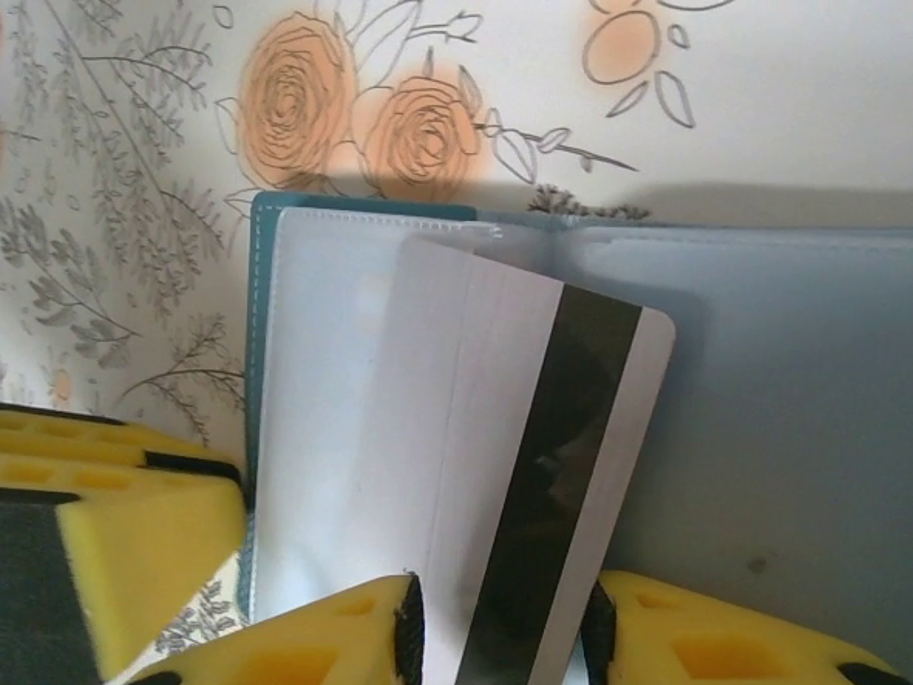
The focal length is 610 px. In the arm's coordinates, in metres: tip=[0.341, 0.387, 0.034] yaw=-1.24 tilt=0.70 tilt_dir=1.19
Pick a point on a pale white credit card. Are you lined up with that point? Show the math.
Pale white credit card: at (526, 464)
Spot straight below the gripper: (506, 600)
Error right in the picture ≈ 0.005 m
Error up in the picture ≈ 0.021 m
Picture right, in the arm's axes = (cos(yaw), sin(yaw)) = (cos(-1.24), sin(-1.24)) = (0.325, -0.946)
Picture up, in the arm's axes = (-sin(yaw), cos(yaw)) = (0.946, 0.325)
Move = error right × picture right + error up × picture up = 0.005 × (0.325, -0.946) + 0.021 × (0.946, 0.325) = (0.021, 0.002) m
Target = tip + move = (0.341, 0.387) + (0.021, 0.002) = (0.362, 0.389) m
Length of the move = √(0.021² + 0.002²) = 0.021 m
Lined up (within 0.02 m)? 0.021 ≥ 0.02, so no
